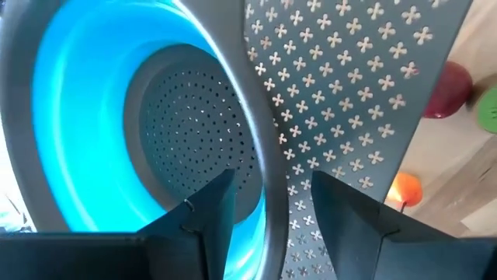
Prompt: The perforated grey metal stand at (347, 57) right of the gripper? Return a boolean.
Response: True

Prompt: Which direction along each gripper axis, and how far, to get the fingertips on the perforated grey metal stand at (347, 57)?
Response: Right: 4.3 cm / up: 5.2 cm / forward: 4.7 cm

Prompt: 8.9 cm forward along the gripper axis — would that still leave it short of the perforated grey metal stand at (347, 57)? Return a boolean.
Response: False

